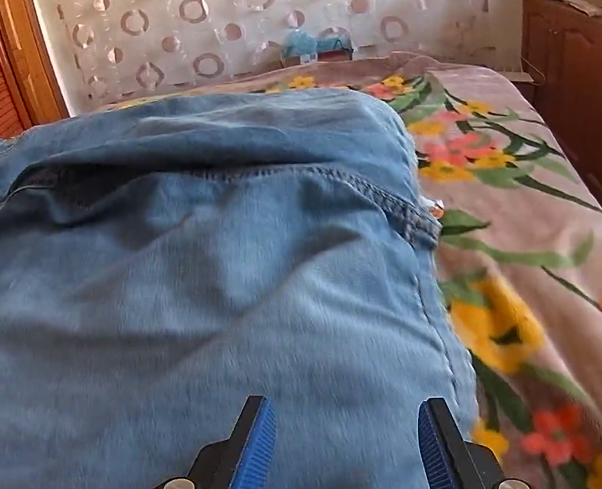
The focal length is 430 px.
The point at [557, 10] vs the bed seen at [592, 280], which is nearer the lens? bed seen at [592, 280]
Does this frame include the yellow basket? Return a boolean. false
